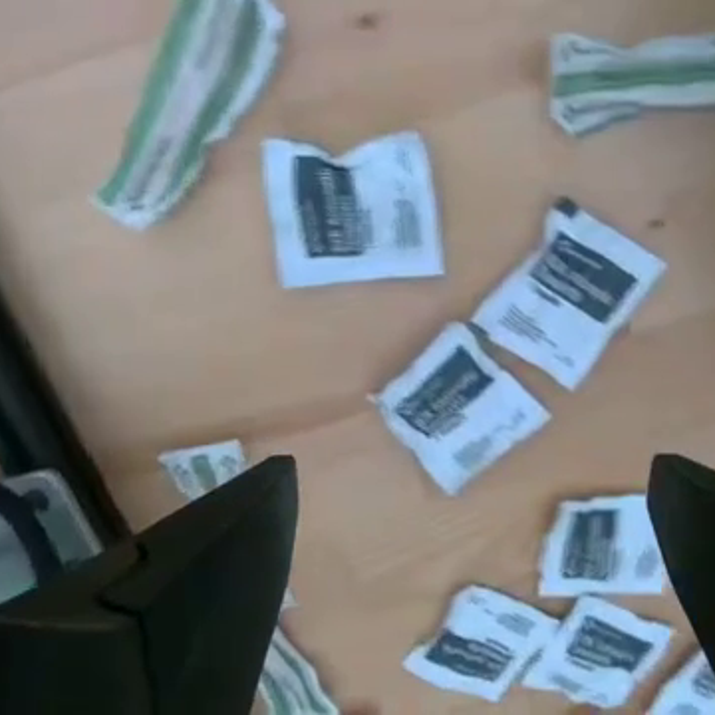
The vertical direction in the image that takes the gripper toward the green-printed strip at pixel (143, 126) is up.
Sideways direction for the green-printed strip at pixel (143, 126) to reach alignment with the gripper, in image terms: right.
